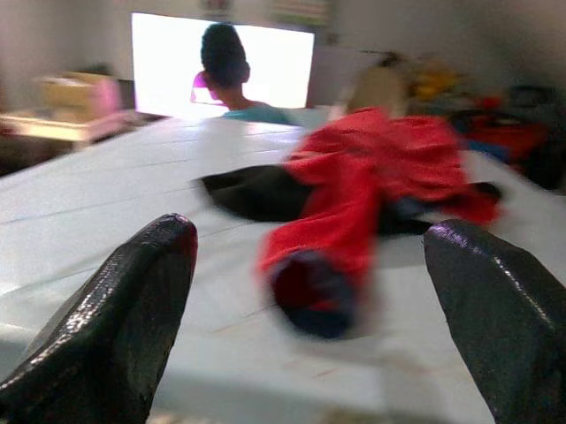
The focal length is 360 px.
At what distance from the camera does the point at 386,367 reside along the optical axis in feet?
0.637

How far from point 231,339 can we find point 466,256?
15.6cm

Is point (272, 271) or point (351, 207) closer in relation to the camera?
point (272, 271)

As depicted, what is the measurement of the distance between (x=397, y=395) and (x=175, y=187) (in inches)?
12.76

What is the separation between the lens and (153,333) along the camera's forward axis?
7.1cm

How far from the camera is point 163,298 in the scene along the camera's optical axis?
0.076 meters

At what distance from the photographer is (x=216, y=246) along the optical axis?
0.297m

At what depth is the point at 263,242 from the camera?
0.973ft

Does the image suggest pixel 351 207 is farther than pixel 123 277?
Yes

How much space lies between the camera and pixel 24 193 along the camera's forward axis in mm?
367

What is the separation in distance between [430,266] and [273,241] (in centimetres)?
17.9

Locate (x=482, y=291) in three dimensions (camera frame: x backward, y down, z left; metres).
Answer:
(-0.076, 0.018, -0.042)

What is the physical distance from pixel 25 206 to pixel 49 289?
5.77 inches

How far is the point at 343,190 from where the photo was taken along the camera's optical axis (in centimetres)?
33.8

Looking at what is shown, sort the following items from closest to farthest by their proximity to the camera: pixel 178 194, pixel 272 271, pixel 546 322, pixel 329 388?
pixel 546 322
pixel 329 388
pixel 272 271
pixel 178 194

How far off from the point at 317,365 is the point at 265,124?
679 millimetres

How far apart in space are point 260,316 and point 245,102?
915 mm

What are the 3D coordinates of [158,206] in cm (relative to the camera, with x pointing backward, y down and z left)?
(-36.8, -0.1, 12.7)

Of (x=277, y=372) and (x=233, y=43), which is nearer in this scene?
(x=277, y=372)

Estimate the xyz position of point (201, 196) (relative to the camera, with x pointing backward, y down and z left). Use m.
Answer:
(-0.393, -0.012, 0.089)

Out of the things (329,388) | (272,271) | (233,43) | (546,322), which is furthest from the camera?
(233,43)

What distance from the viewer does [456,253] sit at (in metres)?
0.086

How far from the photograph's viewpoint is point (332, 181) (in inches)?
13.60
